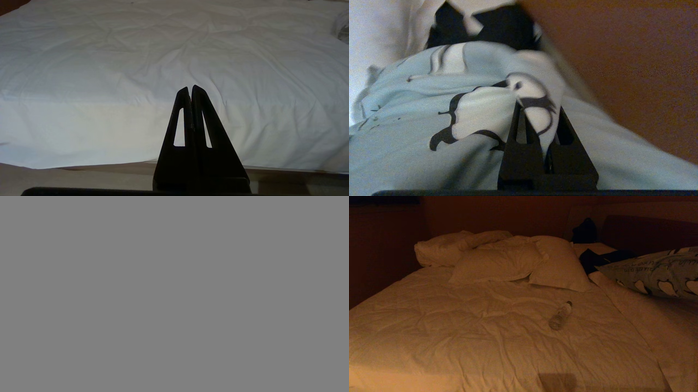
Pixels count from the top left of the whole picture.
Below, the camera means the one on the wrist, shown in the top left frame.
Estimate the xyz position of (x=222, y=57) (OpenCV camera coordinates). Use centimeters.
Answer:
(11.6, -10.5, 43.4)

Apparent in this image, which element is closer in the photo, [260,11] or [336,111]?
[336,111]

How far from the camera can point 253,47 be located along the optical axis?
1.533ft

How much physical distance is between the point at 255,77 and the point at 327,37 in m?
0.299

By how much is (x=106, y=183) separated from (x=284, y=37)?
2.890ft

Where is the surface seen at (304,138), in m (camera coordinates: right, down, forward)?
(0.294, 0.086, 0.402)

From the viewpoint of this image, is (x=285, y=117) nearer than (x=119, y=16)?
Yes

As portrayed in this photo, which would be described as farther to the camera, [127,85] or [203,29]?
[203,29]

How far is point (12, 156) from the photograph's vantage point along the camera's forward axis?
0.540 m

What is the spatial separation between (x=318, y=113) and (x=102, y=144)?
50.9 cm

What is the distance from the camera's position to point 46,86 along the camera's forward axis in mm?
414

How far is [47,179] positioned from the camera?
815mm

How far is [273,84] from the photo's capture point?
0.384m

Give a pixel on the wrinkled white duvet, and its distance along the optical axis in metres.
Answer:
(136, 68), 0.422 metres

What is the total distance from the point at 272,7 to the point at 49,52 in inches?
29.89

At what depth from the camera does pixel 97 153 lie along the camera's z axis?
19.31 inches

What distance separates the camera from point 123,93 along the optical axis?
39.3 centimetres

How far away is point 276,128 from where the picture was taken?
0.393 m
